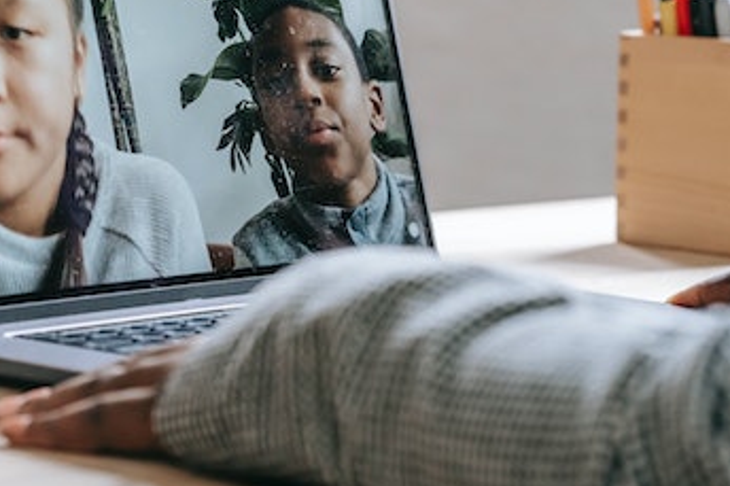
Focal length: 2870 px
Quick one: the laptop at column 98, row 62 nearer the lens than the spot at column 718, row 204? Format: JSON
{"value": true}

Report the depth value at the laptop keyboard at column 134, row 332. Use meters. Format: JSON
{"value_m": 1.4}

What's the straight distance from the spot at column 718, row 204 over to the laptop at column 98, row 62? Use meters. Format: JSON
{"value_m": 0.5}

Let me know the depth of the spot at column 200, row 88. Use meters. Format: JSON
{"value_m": 1.5}

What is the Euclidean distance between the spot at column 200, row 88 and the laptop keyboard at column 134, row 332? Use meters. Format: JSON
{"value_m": 0.2}

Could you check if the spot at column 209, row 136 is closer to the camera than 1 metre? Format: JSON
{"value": false}

